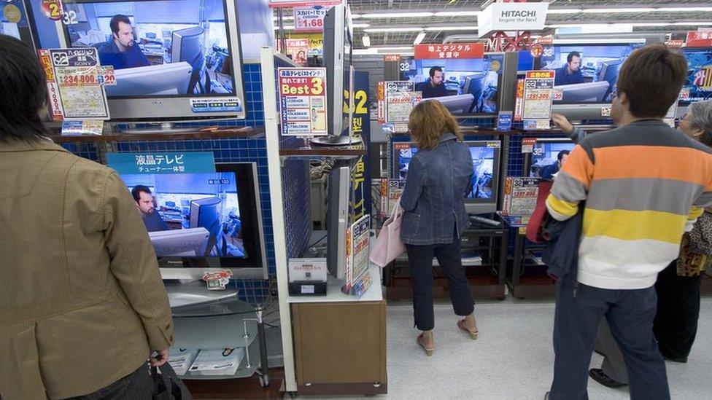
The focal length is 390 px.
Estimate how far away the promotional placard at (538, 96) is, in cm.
247.1
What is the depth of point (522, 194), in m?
2.768
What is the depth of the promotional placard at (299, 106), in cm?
156.9
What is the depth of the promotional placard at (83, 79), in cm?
152.1
